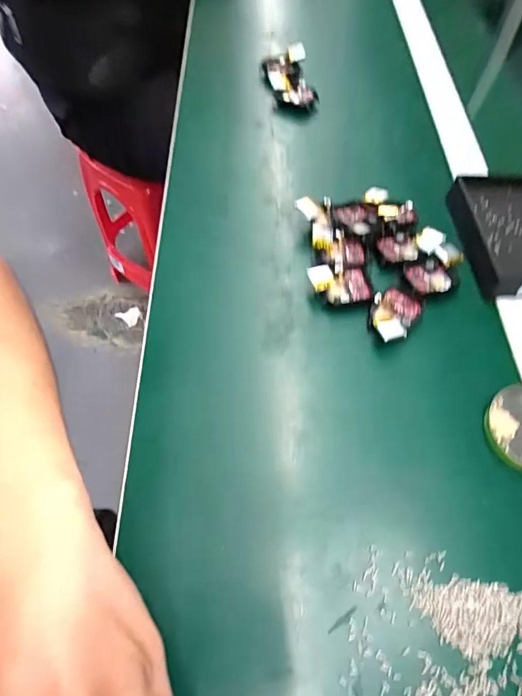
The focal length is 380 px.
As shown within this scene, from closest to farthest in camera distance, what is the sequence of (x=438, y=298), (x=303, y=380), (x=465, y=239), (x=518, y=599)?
(x=518, y=599), (x=303, y=380), (x=438, y=298), (x=465, y=239)

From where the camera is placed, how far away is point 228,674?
17.8 centimetres

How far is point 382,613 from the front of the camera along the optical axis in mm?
192

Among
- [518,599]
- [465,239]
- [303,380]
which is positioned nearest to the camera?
[518,599]

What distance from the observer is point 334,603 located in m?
0.196

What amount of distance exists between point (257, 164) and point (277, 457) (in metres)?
0.323

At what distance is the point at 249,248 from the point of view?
38.6cm

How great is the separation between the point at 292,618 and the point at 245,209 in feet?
1.192

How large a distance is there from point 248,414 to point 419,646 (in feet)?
0.608

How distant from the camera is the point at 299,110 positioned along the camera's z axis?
1.726 ft

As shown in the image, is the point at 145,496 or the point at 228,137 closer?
the point at 145,496

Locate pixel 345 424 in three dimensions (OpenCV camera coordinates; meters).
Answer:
(0.063, 0.060, 0.271)

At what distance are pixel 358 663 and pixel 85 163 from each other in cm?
115.8

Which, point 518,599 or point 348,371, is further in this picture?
point 348,371

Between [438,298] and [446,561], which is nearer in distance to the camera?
[446,561]

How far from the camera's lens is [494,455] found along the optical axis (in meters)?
0.254

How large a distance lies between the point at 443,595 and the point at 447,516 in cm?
5.1

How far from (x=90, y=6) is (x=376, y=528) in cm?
95.4

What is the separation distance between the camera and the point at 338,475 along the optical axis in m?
0.248

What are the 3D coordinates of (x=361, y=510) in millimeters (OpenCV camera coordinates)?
(67, 109, 231)

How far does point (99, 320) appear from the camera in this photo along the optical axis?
4.289 feet

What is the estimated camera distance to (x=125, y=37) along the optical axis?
0.866 metres

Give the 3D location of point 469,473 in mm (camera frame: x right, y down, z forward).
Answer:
(147, 90, 246)
